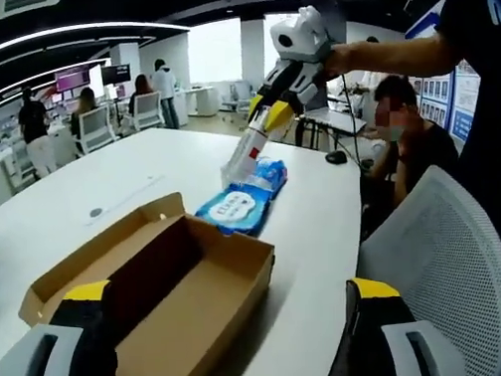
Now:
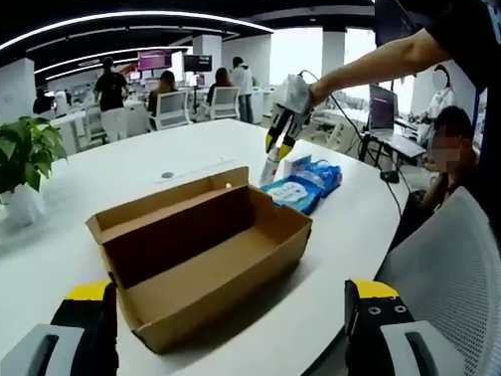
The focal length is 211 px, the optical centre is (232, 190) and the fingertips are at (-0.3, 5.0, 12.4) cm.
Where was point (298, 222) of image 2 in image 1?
[259, 251]
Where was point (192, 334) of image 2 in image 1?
out of view
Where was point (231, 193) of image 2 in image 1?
[169, 229]
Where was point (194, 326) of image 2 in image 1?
out of view
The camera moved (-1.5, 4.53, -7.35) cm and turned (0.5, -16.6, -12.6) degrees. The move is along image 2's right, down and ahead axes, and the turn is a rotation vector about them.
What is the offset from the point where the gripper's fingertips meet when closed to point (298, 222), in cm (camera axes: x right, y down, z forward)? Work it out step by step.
Match in image 1: (259, 251)
Lens distortion: small
Without the rotation = (259, 251) rotated by (-0.5, 16.6, 12.6) degrees = (309, 269)
Disparity in y = 269 − 222 = 47 px
Pixels from centre = 269 − 190 = 79 px
Depth = (focal length × move down − pixels from centre × move ahead) / disparity = (211 × 4.53 − 79 × (-7.35)) / 47 = (955.83 − (-580.65)) / 47 = 1536.48 / 47 = 32.7 cm
Right of the camera ≈ 10.8 cm
Down from the camera ≈ 5.1 cm
Offset = (right, down, depth) − fingertips = (10.8, 5.1, 32.7) − (-0.3, 5.0, 12.4) = (11.1, 0.1, 20.3) cm
Between the fingers? no
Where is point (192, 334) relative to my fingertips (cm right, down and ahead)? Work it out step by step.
Match in image 1: out of view, so can't triangulate
Depth by eye ≈ 22.4 cm
Right of the camera ≈ -5.2 cm
Down from the camera ≈ 18.8 cm
Offset = (right, down, depth) − fingertips = (-5.2, 18.8, 22.4) − (-0.3, 5.0, 12.4) = (-4.9, 13.8, 10.0) cm
Between the fingers? no
